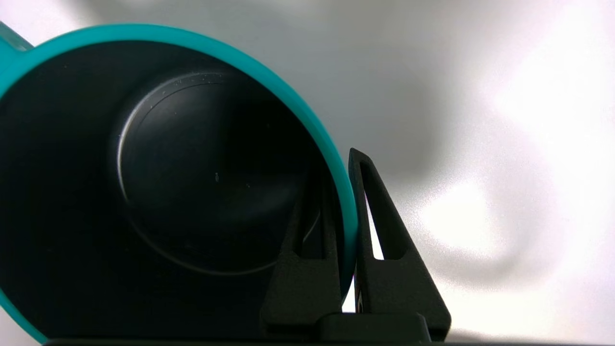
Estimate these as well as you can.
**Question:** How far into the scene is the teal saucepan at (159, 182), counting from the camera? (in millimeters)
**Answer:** Roughly 102 mm.

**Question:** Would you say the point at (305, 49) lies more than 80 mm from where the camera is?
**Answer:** Yep.

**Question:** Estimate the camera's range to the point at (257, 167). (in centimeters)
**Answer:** Roughly 10.1 cm.

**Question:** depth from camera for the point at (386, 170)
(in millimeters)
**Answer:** Roughly 152 mm.

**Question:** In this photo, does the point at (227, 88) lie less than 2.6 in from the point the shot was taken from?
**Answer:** Nope.

